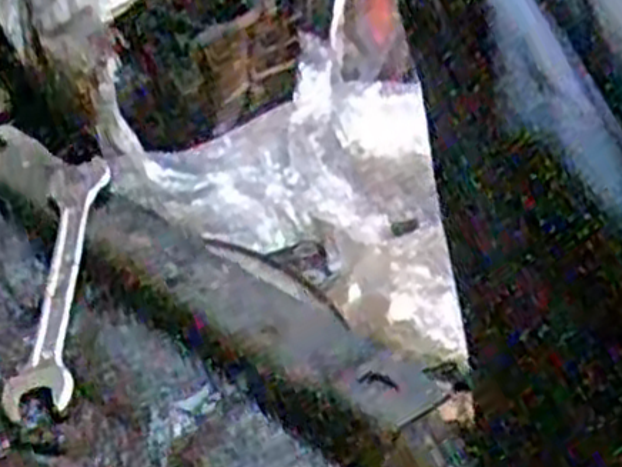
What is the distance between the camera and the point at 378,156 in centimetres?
108.8

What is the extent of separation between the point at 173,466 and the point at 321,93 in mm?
846

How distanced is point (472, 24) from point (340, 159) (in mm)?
500

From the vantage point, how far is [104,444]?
29.6 centimetres

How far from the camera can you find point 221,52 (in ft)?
4.19

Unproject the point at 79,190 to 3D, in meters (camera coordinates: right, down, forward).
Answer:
(-0.081, -0.015, 0.366)

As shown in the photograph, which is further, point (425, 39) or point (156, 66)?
point (156, 66)

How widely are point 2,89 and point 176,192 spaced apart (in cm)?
38.9

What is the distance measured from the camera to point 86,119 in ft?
3.94

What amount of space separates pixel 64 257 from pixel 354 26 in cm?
107.3

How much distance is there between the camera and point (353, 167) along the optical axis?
109.0cm

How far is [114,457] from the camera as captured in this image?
0.29 metres

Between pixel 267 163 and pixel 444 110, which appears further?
pixel 267 163

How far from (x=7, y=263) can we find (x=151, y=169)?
78.7cm

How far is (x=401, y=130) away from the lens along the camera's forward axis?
109.5 centimetres

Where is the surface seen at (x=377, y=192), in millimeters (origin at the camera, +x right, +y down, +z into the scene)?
(68, -43, 1085)

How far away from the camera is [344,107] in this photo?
110.2cm

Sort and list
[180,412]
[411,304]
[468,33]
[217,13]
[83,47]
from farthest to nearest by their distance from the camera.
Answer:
[217,13] → [83,47] → [411,304] → [468,33] → [180,412]

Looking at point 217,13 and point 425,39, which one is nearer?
point 425,39

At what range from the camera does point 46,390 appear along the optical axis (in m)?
0.31

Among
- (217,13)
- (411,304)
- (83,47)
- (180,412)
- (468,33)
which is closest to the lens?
(180,412)

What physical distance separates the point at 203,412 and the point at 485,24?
0.36m

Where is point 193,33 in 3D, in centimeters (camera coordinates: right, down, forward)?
(-13.8, -23.5, 123.3)
